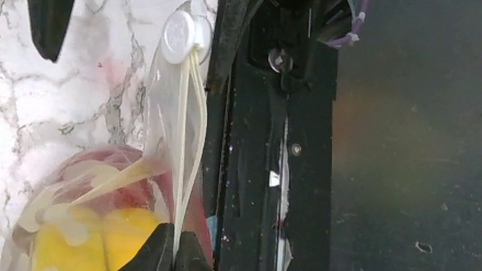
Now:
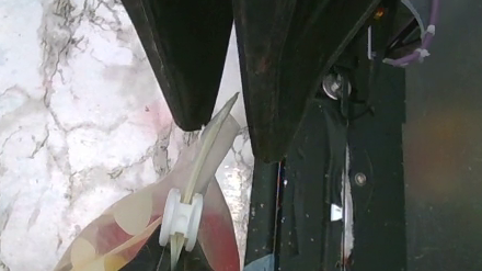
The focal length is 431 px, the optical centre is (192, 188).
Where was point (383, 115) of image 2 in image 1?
[318, 92]
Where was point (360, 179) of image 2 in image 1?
[297, 149]
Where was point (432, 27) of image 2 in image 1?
[362, 15]
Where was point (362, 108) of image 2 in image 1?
[300, 83]
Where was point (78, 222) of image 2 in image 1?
[27, 178]
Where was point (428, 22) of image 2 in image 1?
[360, 9]
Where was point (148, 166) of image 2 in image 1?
[100, 124]
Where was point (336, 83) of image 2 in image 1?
[280, 58]
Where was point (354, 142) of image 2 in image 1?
[292, 114]
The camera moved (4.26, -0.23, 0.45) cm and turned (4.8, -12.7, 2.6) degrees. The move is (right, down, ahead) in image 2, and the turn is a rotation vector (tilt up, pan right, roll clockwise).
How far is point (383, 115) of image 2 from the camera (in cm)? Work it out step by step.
Match in image 1: (318, 92)
Lens distortion: small
Without the rotation = (318, 92) rotated by (-4.8, 12.7, -2.6) degrees = (423, 114)
Shift in x = 423 - 383 = 40 px
Pixels from centre = 423 - 192 = 231 px
Depth = (focal length · move right - pixels from centre · move ahead) / shift = (431 · 4.26 - 231 · 0.45) / 40 = (1836.06 - 103.95) / 40 = 1732.11 / 40 = 43.3 cm
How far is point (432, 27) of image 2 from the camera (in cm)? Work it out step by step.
Match in image 1: (362, 15)
Lens distortion: small
Without the rotation = (362, 15) rotated by (-4.8, 12.7, -2.6) degrees = (469, 28)
Shift in x = 469 - 432 = 37 px
Pixels from centre = 469 - 192 = 277 px
Depth = (focal length · move right - pixels from centre · move ahead) / shift = (431 · 4.26 - 277 · 0.45) / 37 = (1836.06 - 124.65) / 37 = 1711.41 / 37 = 46.3 cm
